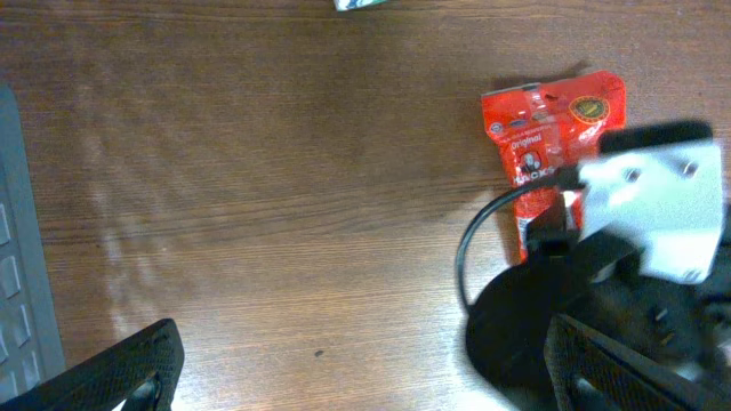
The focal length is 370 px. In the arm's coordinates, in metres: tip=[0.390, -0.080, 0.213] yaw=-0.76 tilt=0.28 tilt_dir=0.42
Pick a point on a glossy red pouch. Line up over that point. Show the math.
Glossy red pouch: pixel (554, 127)
Spot straight below the gripper: (336, 195)
Gap right in the picture ≈ 0.165 m
Gap up in the picture ≈ 0.057 m
Picture right, in the arm's axes = (cos(yaw), sin(yaw)) = (cos(-0.76), sin(-0.76)) = (0.725, -0.689)
Picture up, in the arm's axes = (-sin(yaw), cos(yaw)) = (0.689, 0.725)
Move = gap right * picture right + gap up * picture up = 0.165 * (0.725, -0.689) + 0.057 * (0.689, 0.725) = (0.159, -0.072) m
Target = tip + move = (0.390, -0.080) + (0.159, -0.072) = (0.549, -0.152) m
Length of the move = sqrt(0.159^2 + (-0.072)^2) = 0.175 m
Lined up already (within 0.02 m)? 0.175 >= 0.02, so no
